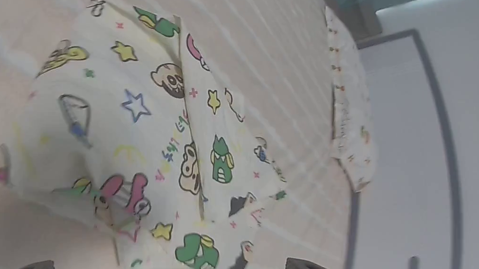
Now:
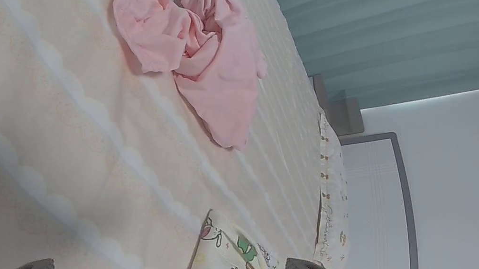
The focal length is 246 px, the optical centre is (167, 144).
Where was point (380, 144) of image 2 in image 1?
[401, 43]
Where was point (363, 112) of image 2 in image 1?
[379, 14]
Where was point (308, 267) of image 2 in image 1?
on the gripper
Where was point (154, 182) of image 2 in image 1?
out of view
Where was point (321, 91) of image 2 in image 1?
out of view
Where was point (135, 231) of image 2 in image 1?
out of view
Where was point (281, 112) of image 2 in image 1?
out of view
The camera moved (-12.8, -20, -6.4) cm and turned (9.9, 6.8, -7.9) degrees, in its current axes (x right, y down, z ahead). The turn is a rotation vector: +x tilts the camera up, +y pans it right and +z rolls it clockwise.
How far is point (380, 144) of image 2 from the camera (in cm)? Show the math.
In image 1: (401, 43)
Lens distortion: too large to triangulate
Depth by eye ≈ 123.6 cm
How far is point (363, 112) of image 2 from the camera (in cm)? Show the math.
In image 1: (379, 14)
Lens distortion: too large to triangulate
Depth by eye ≈ 146.4 cm
